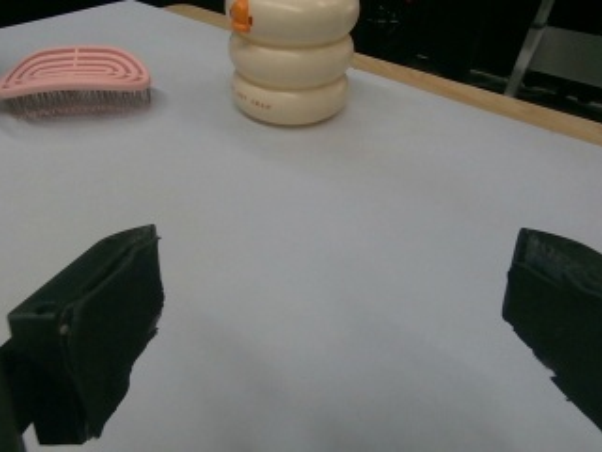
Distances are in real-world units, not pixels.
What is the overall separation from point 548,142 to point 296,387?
0.303 meters

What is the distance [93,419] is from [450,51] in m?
1.892

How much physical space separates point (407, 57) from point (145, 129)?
1992mm

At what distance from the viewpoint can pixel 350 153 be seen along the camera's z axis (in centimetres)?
31.7

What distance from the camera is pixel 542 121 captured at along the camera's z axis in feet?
1.363

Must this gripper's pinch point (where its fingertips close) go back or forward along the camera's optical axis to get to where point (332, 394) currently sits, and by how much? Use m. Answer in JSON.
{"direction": "forward", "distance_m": 0.064}

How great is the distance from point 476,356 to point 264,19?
0.817 feet

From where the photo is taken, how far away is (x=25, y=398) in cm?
6.1

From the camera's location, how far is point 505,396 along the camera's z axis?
7.10 inches

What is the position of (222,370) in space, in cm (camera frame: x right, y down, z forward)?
(-3.5, 6.5, 18.3)

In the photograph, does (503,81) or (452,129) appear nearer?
(452,129)

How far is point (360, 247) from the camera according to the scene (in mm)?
243

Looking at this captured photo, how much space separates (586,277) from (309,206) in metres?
0.205

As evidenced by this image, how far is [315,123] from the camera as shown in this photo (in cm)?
34.9

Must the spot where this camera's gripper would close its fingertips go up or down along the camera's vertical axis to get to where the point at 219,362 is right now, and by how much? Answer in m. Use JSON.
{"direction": "down", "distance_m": 0.054}

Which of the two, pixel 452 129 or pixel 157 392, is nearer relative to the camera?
pixel 157 392

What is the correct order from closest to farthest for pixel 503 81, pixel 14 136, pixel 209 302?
pixel 209 302 < pixel 14 136 < pixel 503 81

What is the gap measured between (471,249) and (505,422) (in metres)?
0.103

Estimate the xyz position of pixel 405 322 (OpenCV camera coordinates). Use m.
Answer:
(0.052, 0.049, 0.206)

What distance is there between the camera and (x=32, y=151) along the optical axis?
0.983ft

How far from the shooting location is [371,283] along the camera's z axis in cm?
22.4

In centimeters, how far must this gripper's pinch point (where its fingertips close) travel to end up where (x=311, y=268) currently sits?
11.8

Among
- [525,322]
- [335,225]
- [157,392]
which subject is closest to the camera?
[525,322]

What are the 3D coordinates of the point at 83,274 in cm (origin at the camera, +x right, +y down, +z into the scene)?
(-3.7, 0.8, 6.9)

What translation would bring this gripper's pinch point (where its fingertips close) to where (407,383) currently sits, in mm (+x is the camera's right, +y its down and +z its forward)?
(41, 62, 70)

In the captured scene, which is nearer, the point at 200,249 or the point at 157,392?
the point at 157,392

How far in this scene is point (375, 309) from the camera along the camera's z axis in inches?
8.31
